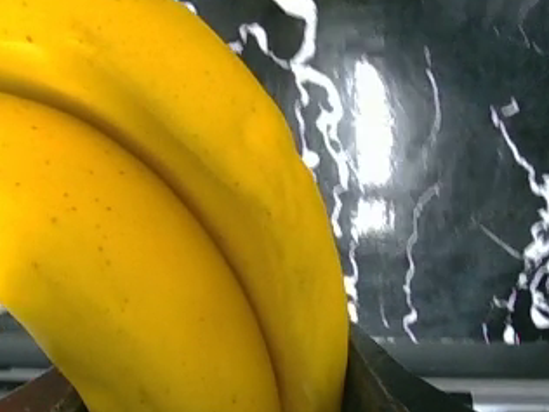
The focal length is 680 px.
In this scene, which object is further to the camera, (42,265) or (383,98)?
(383,98)

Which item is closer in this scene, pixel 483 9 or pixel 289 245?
pixel 289 245

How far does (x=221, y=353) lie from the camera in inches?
3.34

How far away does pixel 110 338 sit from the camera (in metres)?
0.080

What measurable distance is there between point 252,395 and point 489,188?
0.243m

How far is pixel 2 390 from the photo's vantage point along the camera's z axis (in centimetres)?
11.1

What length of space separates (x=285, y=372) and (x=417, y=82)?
21.7 centimetres

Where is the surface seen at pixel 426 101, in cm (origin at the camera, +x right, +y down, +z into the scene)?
(6.4, -4.4, 29.5)

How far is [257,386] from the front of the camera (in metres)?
0.089

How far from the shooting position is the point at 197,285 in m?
0.083

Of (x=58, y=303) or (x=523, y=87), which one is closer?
(x=58, y=303)

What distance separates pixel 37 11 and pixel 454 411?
0.266 feet

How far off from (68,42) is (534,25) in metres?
0.235

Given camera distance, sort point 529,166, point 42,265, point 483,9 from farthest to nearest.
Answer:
point 529,166, point 483,9, point 42,265

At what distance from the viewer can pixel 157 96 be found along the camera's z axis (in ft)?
0.281

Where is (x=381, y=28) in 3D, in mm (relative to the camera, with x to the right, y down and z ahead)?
(43, -72, 283)

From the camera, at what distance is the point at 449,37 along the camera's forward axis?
0.925ft

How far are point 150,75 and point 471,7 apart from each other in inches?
8.68

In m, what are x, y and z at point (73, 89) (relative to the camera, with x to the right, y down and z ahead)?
(-0.025, -0.015, 0.086)

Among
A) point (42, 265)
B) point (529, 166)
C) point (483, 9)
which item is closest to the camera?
point (42, 265)

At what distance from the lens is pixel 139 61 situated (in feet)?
0.282

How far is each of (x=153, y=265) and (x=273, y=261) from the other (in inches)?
0.67

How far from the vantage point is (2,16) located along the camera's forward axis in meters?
0.087
